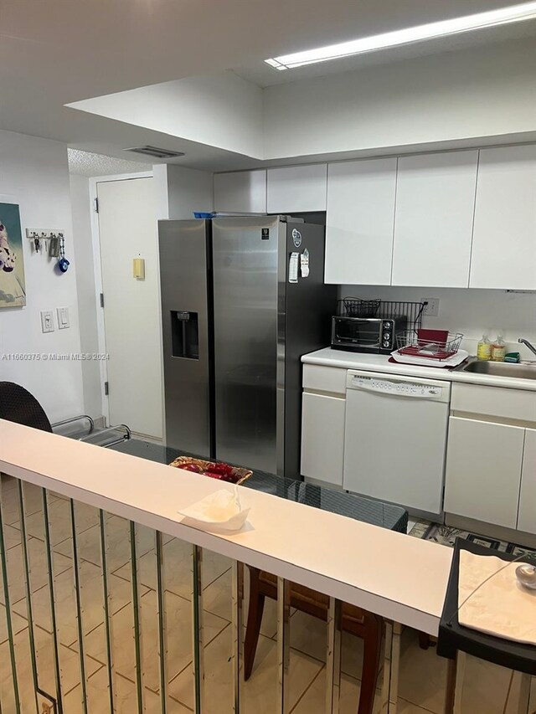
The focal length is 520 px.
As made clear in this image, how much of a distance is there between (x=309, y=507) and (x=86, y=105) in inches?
77.6

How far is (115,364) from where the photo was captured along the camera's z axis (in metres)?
4.53

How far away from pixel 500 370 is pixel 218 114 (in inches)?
88.8

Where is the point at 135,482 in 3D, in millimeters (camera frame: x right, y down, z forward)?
(-312, 295, 1214)

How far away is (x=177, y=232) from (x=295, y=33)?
220cm

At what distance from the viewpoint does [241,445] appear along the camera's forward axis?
3.45 meters

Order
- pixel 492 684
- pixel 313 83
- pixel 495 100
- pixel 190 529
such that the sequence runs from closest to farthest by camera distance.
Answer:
pixel 492 684, pixel 190 529, pixel 495 100, pixel 313 83

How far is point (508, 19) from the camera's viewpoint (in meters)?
2.27

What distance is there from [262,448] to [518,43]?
103 inches

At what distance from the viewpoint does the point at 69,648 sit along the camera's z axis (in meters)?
2.03

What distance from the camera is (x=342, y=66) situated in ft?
9.65

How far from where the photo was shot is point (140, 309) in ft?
14.1

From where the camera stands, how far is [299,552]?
0.92 m

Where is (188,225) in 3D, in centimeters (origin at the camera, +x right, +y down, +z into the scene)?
(-53, -87, 341)

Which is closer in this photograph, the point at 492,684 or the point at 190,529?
the point at 492,684

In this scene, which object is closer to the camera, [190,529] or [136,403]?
[190,529]

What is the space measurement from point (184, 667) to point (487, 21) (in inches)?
115

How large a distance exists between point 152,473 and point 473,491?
2196mm

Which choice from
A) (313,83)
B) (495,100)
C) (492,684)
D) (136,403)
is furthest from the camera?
(136,403)

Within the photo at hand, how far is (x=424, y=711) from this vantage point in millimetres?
1391

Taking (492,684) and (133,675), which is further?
(133,675)

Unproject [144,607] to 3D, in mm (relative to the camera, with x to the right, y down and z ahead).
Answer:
(-529, 1073, 2215)

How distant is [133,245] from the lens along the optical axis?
4.21 m
